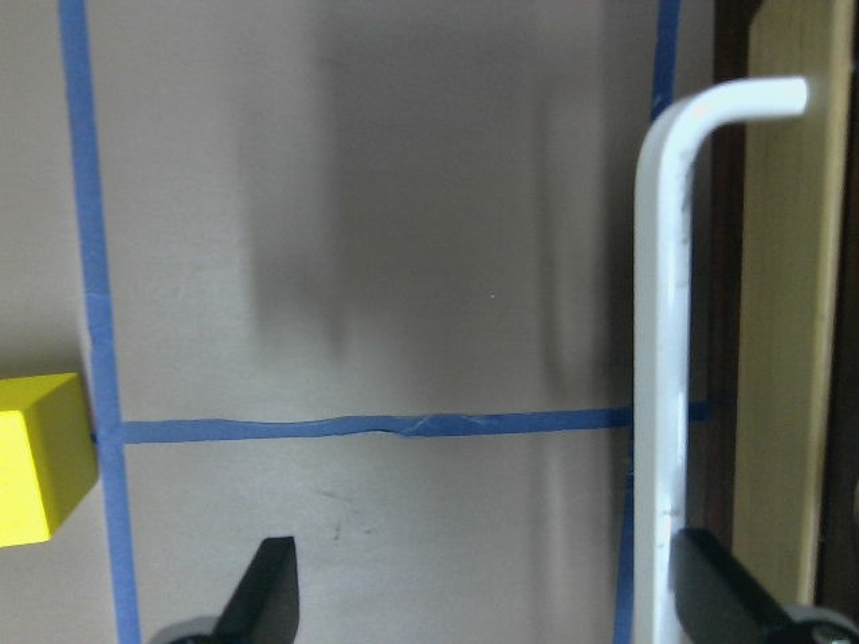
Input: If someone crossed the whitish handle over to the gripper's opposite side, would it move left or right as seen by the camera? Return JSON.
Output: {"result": "left"}
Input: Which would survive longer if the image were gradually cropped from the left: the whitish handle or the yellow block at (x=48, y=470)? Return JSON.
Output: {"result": "the whitish handle"}
